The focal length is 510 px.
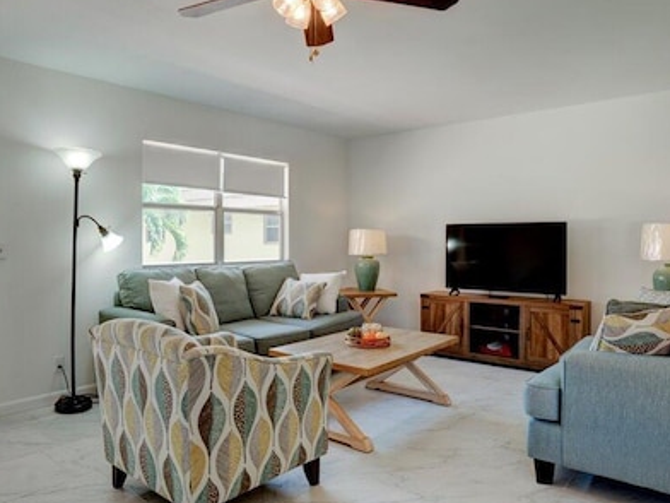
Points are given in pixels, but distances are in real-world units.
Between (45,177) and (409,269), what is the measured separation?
3904mm

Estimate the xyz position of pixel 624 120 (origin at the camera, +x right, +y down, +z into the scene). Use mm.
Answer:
(2511, -1152, 4757)

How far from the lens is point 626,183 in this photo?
4782 mm

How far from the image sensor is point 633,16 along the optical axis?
2998 millimetres

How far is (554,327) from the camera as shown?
4.73 m

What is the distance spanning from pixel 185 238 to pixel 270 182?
4.17 feet

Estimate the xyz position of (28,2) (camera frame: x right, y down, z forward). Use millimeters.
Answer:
(-1598, -1295, 2490)

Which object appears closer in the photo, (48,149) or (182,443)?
(182,443)

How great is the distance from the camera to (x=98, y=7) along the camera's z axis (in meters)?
2.59

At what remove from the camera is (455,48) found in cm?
338

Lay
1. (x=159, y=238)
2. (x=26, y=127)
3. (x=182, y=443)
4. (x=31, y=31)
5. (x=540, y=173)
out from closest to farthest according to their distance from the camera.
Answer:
(x=182, y=443)
(x=31, y=31)
(x=26, y=127)
(x=159, y=238)
(x=540, y=173)

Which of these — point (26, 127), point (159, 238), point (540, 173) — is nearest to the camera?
point (26, 127)

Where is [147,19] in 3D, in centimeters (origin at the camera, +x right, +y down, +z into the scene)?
(-106, -131, 277)

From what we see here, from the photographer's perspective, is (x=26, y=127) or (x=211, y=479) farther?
(x=26, y=127)

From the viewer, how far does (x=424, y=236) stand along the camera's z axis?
19.3 ft

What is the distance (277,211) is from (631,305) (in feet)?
11.8

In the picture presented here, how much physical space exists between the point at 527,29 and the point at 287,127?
296 centimetres

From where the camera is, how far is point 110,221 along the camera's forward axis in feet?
12.9

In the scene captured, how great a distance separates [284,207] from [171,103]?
68.5 inches

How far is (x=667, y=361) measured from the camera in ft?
7.77

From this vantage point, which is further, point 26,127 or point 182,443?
point 26,127

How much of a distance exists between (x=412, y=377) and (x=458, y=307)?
1008 millimetres

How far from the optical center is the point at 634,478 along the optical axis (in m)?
2.41
